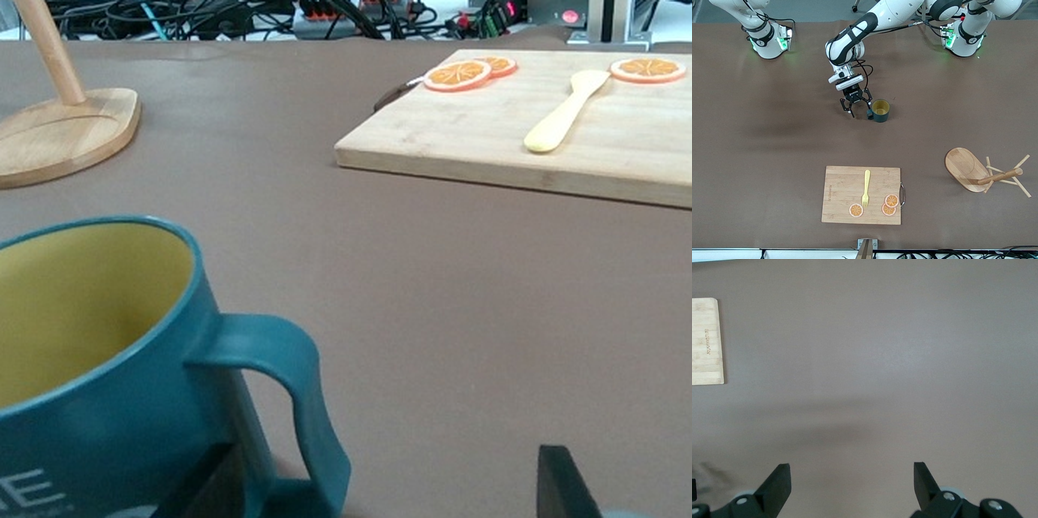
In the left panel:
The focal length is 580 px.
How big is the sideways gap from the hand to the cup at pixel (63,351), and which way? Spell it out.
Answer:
left four inches
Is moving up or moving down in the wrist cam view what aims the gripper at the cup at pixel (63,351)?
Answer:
up
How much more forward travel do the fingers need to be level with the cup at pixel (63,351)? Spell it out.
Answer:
one inch
